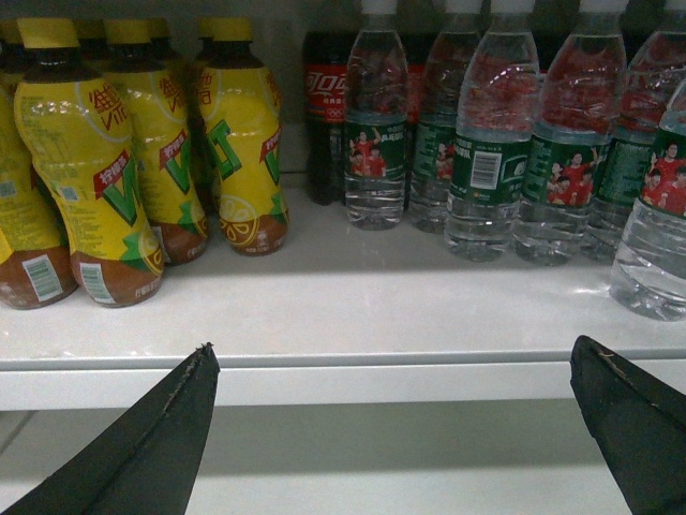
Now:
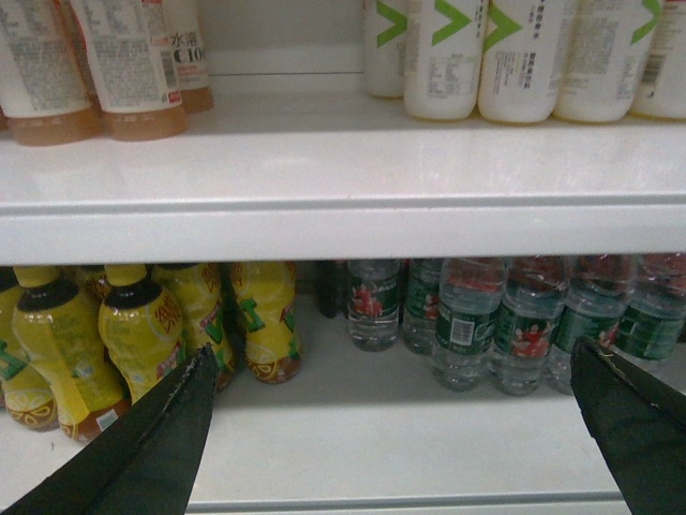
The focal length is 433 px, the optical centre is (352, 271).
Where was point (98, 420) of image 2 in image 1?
[25, 264]
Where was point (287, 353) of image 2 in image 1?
[270, 210]
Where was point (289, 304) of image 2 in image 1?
[272, 139]
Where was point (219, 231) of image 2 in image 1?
out of view
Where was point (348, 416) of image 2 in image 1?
[345, 283]
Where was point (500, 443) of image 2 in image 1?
[534, 306]
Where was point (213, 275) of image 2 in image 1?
[176, 91]
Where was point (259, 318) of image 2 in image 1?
[235, 153]
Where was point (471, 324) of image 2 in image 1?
[497, 157]
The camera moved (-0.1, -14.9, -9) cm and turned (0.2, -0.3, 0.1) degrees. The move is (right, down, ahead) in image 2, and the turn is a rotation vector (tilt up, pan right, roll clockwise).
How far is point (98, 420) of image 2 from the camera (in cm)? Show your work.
Match in image 1: (25, 264)
Lens distortion: small
Without the rotation = (25, 264) rotated by (-0.2, 0.3, -0.1) degrees = (29, 266)
Parallax in y = 266 - 420 = -154 px
Pixels from centre = 266 - 271 = -5 px
Depth = (focal length * move down - pixels from centre * move ahead) / parallax = (433 * (-14.9) - (-5) * (-9)) / (-154) = (-6451.7 - 45) / (-154) = -6496.7 / (-154) = 42.2 cm
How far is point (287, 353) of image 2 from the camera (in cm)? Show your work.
Match in image 1: (270, 210)
Lens distortion: small
Without the rotation = (270, 210) rotated by (-0.2, 0.3, -0.1) degrees = (272, 212)
Parallax in y = 212 - 353 = -141 px
Pixels from centre = 212 - 271 = -59 px
Depth = (focal length * move down - pixels from centre * move ahead) / parallax = (433 * (-14.9) - (-59) * (-9)) / (-141) = (-6451.7 - 531) / (-141) = -6982.7 / (-141) = 49.5 cm
